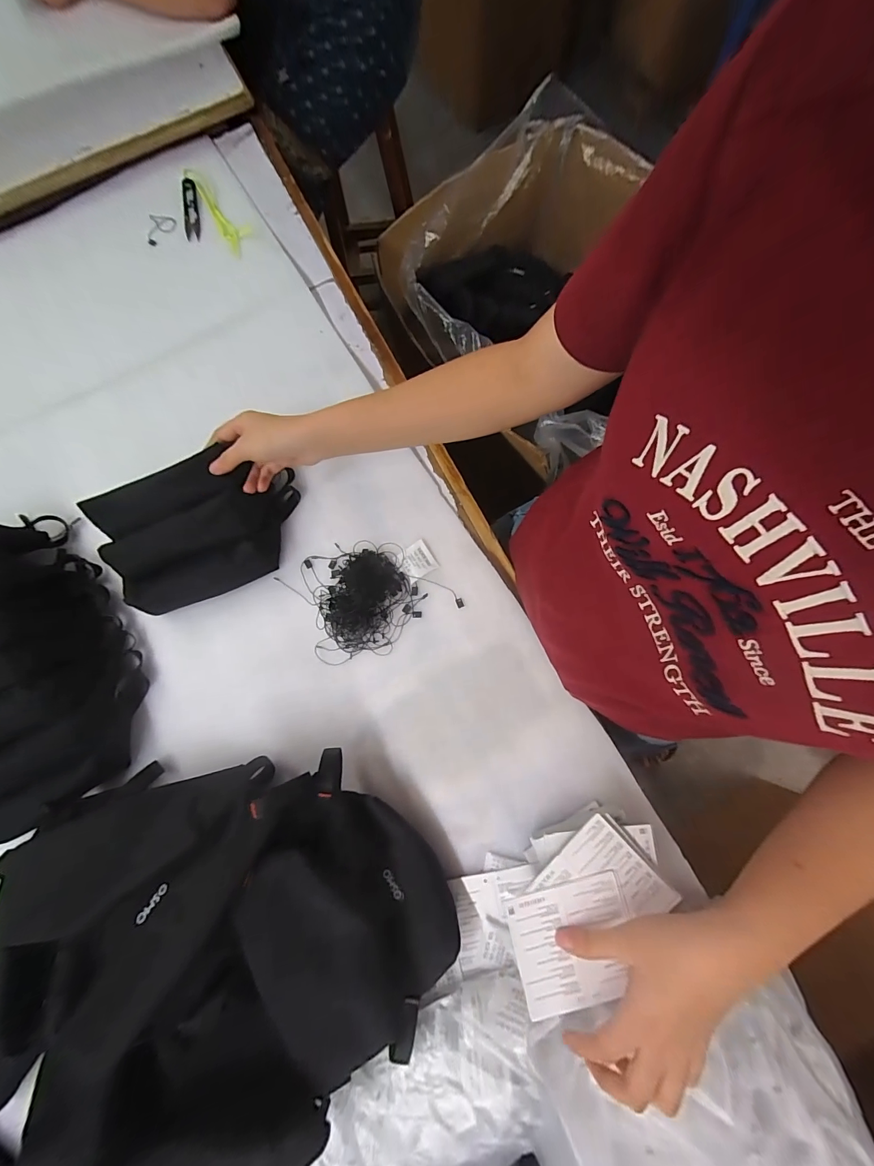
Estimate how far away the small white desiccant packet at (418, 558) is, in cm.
46.2
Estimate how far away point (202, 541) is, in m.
0.425
